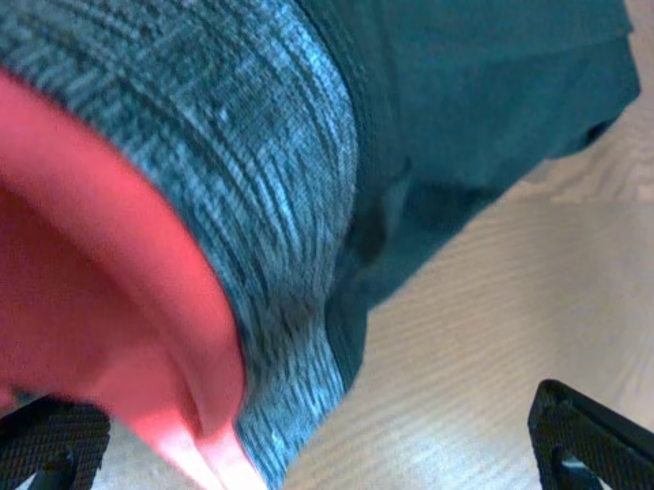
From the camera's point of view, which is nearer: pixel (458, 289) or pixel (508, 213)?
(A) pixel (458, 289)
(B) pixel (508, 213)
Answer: A
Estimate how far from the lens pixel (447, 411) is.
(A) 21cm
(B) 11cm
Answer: A
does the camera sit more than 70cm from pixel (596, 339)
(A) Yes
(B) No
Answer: B
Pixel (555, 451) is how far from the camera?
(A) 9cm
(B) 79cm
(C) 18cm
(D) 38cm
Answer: A
